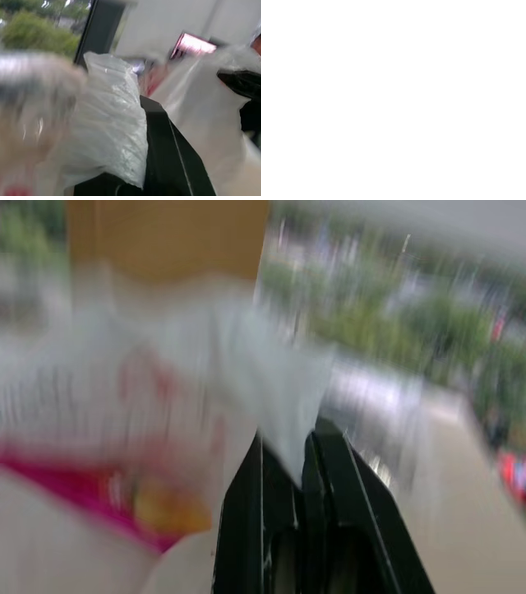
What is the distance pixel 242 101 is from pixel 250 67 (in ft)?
0.13

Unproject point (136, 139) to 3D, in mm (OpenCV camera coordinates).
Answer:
(1, 10, 62)

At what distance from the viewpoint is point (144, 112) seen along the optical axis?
0.07m

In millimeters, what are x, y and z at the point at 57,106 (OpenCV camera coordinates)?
(-127, 14, 432)

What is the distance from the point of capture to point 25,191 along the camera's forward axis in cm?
29.1

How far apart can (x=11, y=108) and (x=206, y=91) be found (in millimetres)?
290

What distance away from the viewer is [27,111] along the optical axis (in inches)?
15.21

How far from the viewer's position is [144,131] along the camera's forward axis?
0.07 meters

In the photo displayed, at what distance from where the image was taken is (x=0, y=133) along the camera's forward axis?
361 millimetres

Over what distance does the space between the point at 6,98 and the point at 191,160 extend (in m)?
0.39

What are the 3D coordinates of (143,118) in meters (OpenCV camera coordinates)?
(0.003, 0.005, 0.067)

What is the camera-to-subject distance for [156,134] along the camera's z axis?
67 millimetres

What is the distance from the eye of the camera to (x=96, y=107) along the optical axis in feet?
0.22

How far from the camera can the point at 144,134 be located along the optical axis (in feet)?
0.21

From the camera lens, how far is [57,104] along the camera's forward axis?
1.425 ft
